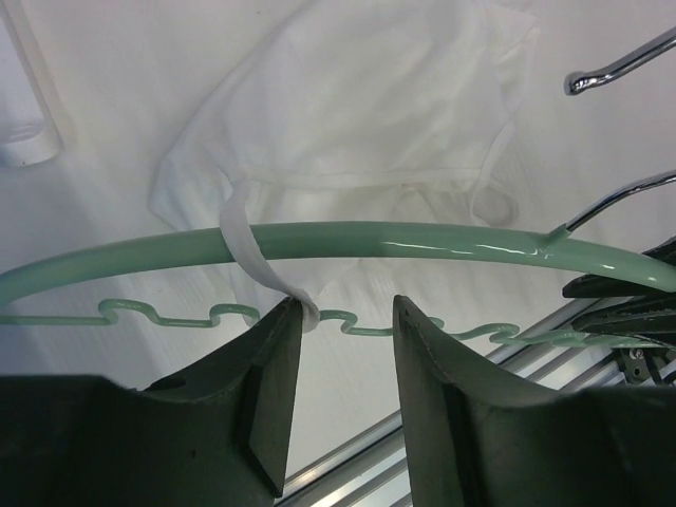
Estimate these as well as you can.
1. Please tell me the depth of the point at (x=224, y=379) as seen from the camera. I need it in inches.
3.0 in.
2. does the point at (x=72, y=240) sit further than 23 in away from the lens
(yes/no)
No.
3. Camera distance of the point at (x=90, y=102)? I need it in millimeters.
253 mm.
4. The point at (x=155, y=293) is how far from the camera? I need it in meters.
0.270 m.
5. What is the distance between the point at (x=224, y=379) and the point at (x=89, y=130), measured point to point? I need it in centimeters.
24.5 cm.
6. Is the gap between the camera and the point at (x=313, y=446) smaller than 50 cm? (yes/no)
Yes.
